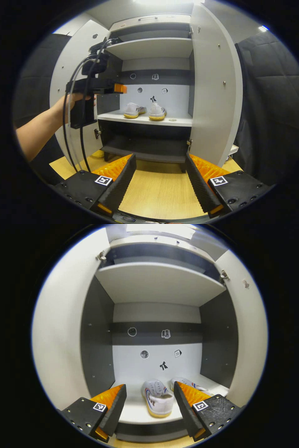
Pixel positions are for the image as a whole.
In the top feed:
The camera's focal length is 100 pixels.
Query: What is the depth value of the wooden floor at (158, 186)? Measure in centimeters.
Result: About 30.3 cm
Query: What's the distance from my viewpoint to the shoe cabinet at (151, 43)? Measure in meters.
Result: About 0.408 m
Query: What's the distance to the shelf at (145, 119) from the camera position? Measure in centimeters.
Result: About 42.8 cm
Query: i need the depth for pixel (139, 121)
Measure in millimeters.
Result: About 412 mm
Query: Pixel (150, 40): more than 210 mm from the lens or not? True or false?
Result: True
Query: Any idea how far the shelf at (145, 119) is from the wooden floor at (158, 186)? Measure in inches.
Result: About 13.5 in
